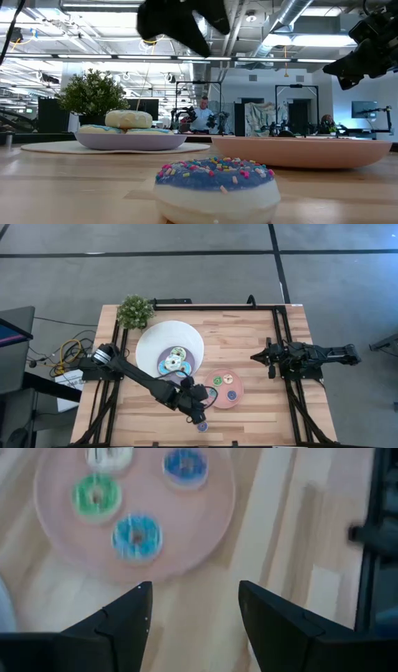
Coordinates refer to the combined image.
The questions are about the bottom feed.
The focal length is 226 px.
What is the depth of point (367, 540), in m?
0.250
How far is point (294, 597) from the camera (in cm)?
23.5
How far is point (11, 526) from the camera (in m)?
0.227
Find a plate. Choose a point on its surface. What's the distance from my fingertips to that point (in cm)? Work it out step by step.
Where the fingertips would meet: pixel (197, 592), depth: about 11.0 cm
Plate: pixel (213, 530), depth: about 22.4 cm
Ahead = object depth - fingertip depth = 22.4 - 11.0 = 11.4 cm
Right of the fingertips: about 2.7 cm
Down from the fingertips: about -4.2 cm
Straight-line distance = sqrt(ahead^2 + right^2 + down^2) = sqrt(11.4^2 + 2.7^2 + (-4.2)^2) = 12.4 cm
